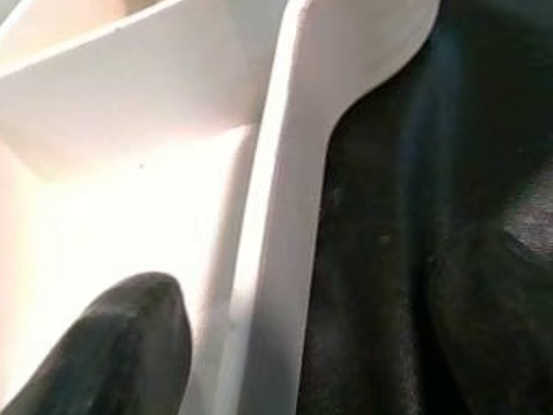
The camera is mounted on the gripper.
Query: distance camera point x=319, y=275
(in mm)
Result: 110 mm from the camera.
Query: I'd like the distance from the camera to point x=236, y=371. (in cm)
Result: Its depth is about 7.5 cm.
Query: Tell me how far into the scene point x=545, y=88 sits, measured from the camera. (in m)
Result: 0.122 m from the camera.
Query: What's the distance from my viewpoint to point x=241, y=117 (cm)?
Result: About 13.4 cm from the camera.
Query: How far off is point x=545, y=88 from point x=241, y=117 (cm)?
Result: I get 5.7 cm.
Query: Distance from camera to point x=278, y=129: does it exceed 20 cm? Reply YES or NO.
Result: NO
